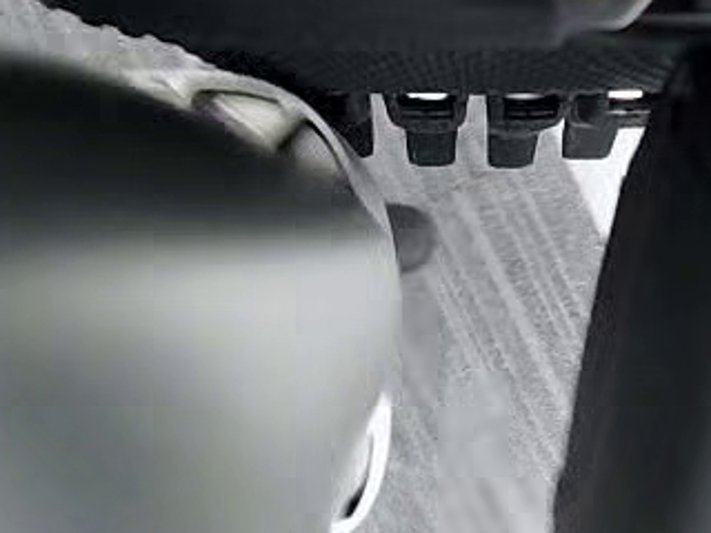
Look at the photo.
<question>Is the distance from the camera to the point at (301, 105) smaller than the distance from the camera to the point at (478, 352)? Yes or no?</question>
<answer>Yes</answer>
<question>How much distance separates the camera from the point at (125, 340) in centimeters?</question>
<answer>6.9 cm</answer>
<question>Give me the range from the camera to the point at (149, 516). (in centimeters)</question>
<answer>7.1 cm</answer>
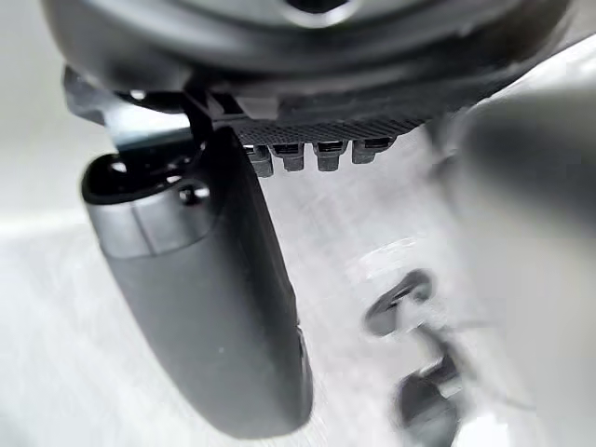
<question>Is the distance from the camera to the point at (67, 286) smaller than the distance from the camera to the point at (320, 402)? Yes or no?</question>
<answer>No</answer>
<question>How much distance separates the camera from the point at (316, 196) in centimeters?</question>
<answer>61.3 cm</answer>
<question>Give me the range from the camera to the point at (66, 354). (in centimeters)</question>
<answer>89.8 cm</answer>
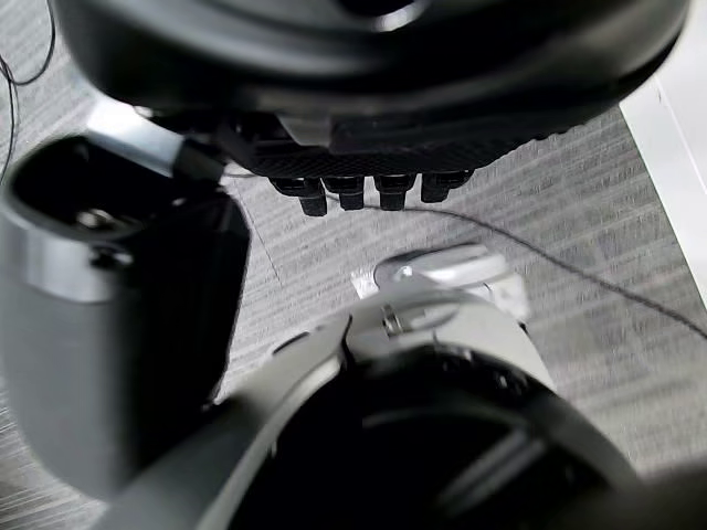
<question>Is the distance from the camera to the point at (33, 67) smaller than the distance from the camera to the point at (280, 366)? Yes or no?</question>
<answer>No</answer>
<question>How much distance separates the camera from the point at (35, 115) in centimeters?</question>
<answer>72.1 cm</answer>
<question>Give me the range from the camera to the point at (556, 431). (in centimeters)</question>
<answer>9.4 cm</answer>
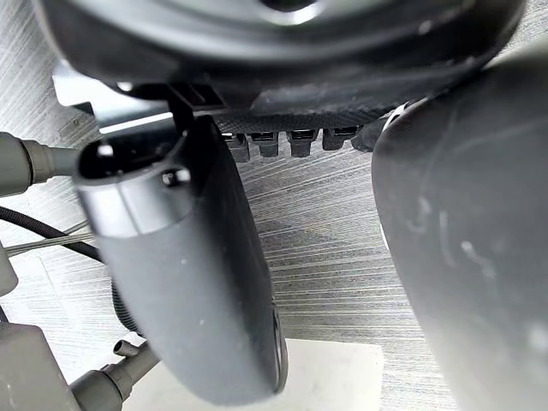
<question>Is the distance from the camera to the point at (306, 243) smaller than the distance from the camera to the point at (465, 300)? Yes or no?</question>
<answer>No</answer>
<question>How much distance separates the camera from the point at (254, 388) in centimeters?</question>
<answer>6.6 cm</answer>
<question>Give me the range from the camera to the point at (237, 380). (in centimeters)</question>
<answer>6.3 cm</answer>
